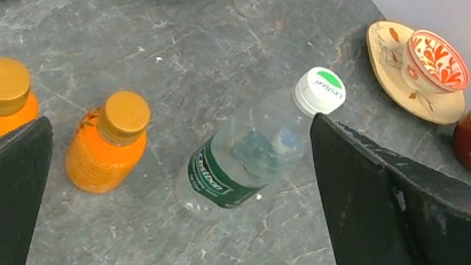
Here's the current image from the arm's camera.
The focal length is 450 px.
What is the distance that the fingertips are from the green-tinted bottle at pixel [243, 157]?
22.4 cm
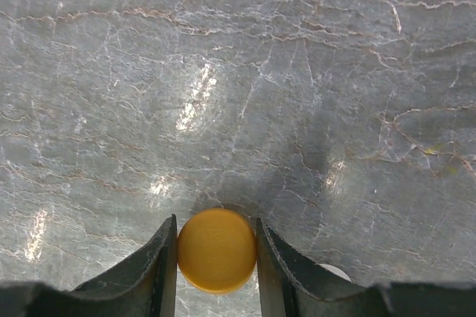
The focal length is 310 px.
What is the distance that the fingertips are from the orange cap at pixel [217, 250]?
1.4 cm
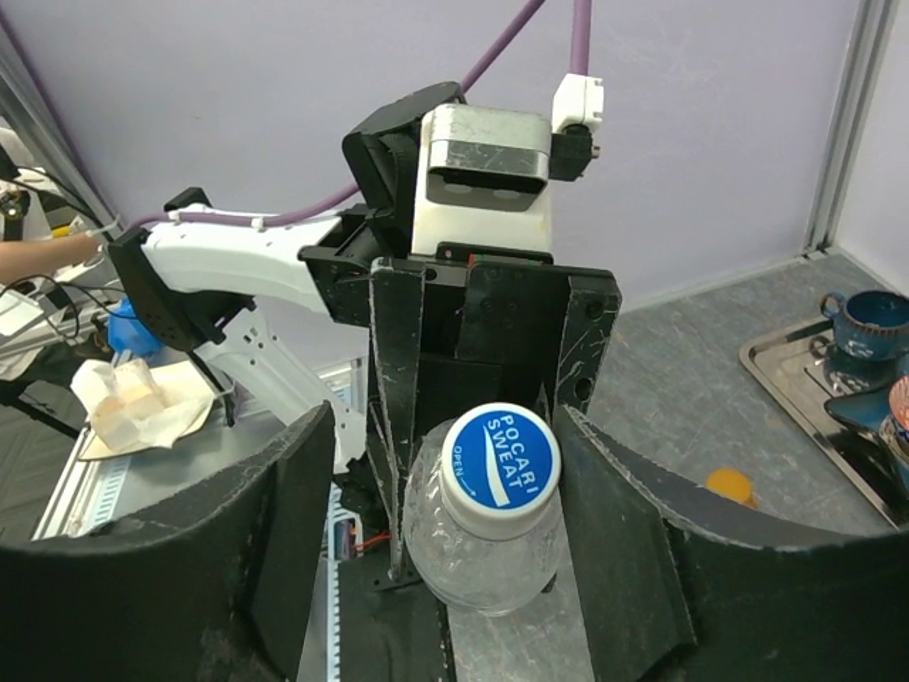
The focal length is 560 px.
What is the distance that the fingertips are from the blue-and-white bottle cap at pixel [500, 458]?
2.3 cm
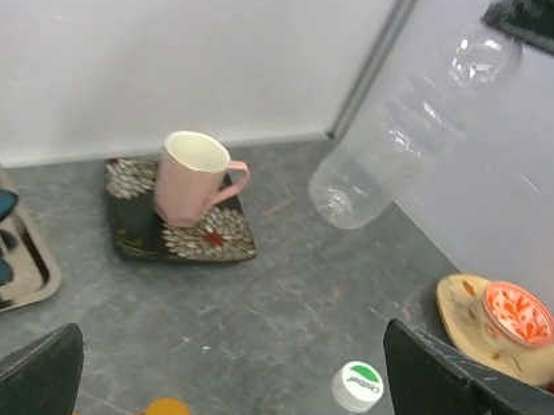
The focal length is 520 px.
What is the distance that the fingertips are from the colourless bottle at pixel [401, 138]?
28.3 cm
